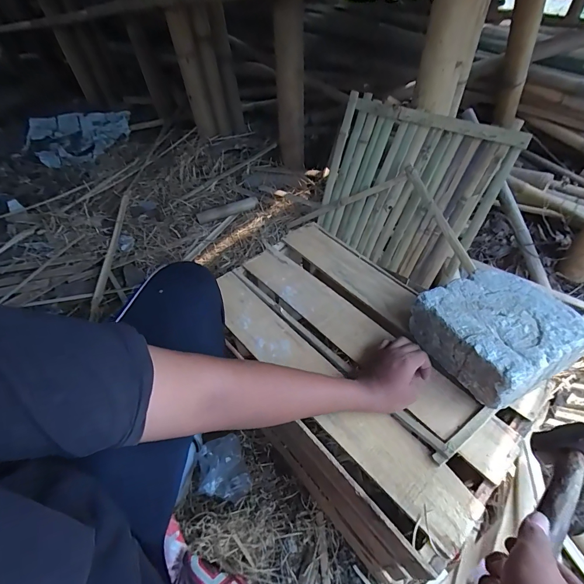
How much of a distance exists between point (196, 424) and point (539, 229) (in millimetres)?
1298

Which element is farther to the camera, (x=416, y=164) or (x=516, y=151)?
(x=416, y=164)

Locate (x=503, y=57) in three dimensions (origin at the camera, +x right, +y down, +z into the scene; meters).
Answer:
(0.721, -0.801, 1.169)

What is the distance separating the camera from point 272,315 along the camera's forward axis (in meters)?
0.672

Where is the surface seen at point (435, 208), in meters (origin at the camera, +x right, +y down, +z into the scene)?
(0.381, -0.223, 0.911)

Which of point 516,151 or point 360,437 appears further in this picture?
point 516,151

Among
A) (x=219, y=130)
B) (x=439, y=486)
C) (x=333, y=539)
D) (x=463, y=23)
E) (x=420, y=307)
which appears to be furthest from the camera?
(x=219, y=130)

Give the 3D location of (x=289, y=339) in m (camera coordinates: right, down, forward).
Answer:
(-0.005, 0.090, 0.645)

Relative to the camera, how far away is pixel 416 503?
45.7cm

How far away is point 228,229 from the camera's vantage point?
1260 mm

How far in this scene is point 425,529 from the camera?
435 millimetres

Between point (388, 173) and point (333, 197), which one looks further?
point (333, 197)

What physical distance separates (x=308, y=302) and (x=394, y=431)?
28.3cm

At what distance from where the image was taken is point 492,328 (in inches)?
20.45

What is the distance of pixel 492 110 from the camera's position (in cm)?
140.8

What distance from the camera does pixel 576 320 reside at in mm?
517

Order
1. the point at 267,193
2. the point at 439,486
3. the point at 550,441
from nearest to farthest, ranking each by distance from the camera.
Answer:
the point at 550,441
the point at 439,486
the point at 267,193

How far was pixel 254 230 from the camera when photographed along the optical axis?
1.252 metres

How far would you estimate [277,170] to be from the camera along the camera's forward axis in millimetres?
1403

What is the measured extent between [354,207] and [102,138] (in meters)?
1.283

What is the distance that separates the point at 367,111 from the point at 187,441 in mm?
979

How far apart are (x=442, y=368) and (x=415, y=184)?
22.06 inches

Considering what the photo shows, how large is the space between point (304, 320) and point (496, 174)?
2.098ft
